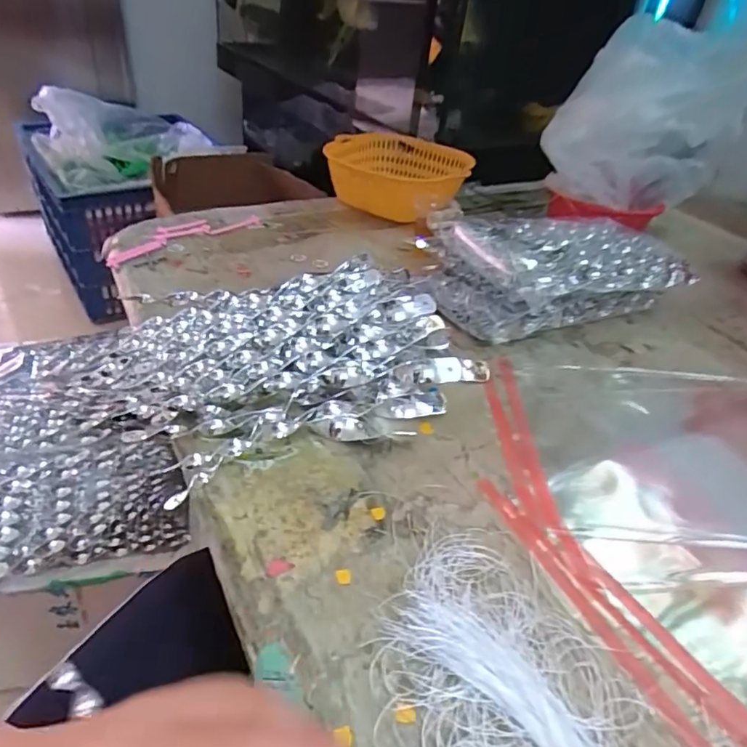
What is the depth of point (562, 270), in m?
0.664
